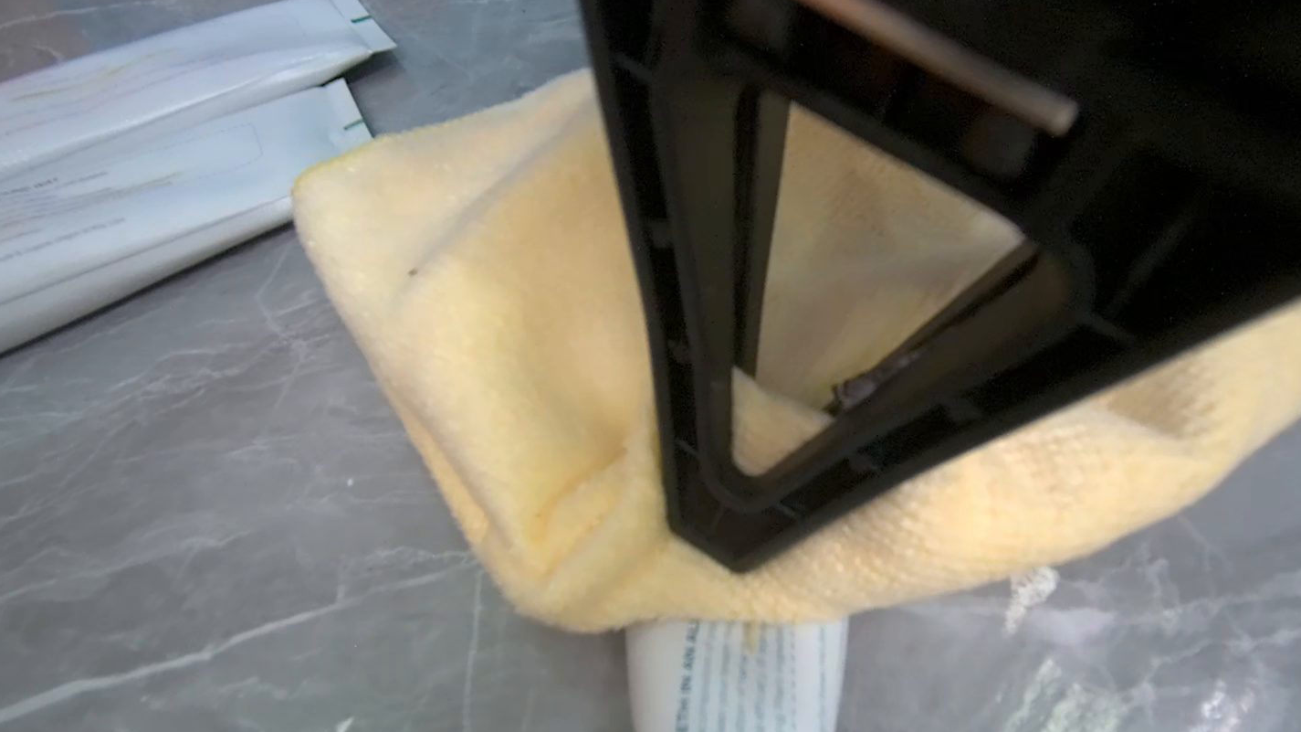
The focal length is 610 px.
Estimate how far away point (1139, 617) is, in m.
0.109
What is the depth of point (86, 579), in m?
0.127
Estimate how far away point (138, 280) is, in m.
0.154
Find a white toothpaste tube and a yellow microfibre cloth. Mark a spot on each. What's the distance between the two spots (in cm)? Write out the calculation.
White toothpaste tube: pixel (63, 238), depth: about 14.6 cm
Yellow microfibre cloth: pixel (422, 216), depth: about 11.2 cm
Difference in the image plane: about 10.4 cm
Depth difference = 14.6 - 11.2 = 3.4 cm
Total distance = sqrt(difference in the image plane^2 + depth difference^2) = sqrt(10.4^2 + 3.4^2) = 10.9 cm
